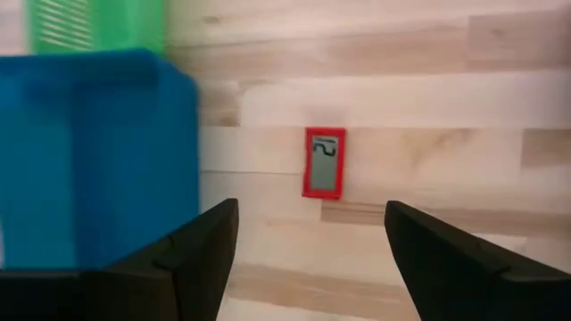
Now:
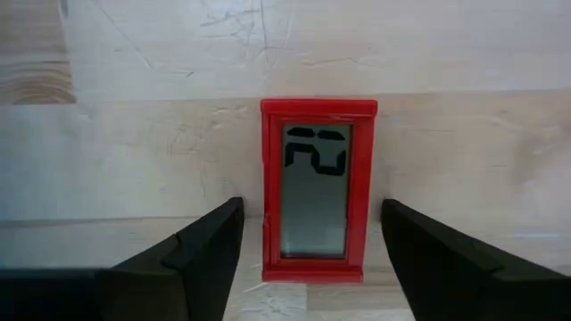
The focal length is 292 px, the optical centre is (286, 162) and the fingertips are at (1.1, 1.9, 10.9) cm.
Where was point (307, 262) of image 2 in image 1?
[320, 191]
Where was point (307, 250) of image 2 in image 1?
[320, 187]
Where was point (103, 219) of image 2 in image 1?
[251, 172]
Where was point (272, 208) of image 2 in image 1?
[308, 168]
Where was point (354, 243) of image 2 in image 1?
[338, 185]
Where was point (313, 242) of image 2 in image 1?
[323, 184]
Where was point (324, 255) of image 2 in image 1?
[329, 191]
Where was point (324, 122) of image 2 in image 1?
[327, 136]
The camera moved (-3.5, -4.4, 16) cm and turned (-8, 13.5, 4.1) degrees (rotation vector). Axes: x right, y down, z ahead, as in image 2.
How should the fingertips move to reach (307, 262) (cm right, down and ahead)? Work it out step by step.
Same point in image 1: (320, 191)
Lens distortion: small
With the camera's turn undone = (320, 191) rotated by (8, -13.5, -4.1) degrees = (251, 150)
Shift in y = 150 - 262 = -112 px
Pixels from centre = 150 - 162 = -12 px
Depth = (focal length * move down - pixels from centre * move ahead) / shift = (292 * (-4.4) - (-12) * 16) / (-112) = (-1284.8 - (-192)) / (-112) = -1092.8 / (-112) = 9.8 cm
Right of the camera = (x - centre x) * depth / focal length = (307 - 286) * 9.8 / 292 = 0.7 cm
Down from the camera = (y - centre y) * depth / focal length = (262 - 162) * 9.8 / 292 = 3.4 cm
Offset = (right, down, depth) - fingertips = (0.7, 3.4, 9.8) - (1.1, 1.9, 10.9) = (-0.4, 1.5, -1.1) cm
Would the fingertips close on that exact spot? yes
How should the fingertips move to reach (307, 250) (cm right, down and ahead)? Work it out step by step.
Same point in image 1: (320, 187)
Lens distortion: small
With the camera's turn undone = (320, 187) rotated by (8, -13.5, -4.1) degrees = (251, 146)
Shift in y = 146 - 250 = -104 px
Pixels from centre = 146 - 162 = -16 px
Depth = (focal length * move down - pixels from centre * move ahead) / shift = (292 * (-4.4) - (-16) * 16) / (-104) = (-1284.8 - (-256)) / (-104) = -1028.8 / (-104) = 9.9 cm
Right of the camera = (x - centre x) * depth / focal length = (307 - 286) * 9.9 / 292 = 0.7 cm
Down from the camera = (y - centre y) * depth / focal length = (250 - 162) * 9.9 / 292 = 3.0 cm
Offset = (right, down, depth) - fingertips = (0.7, 3.0, 9.9) - (1.1, 1.9, 10.9) = (-0.4, 1.1, -1.0) cm
Would the fingertips close on that exact spot? yes
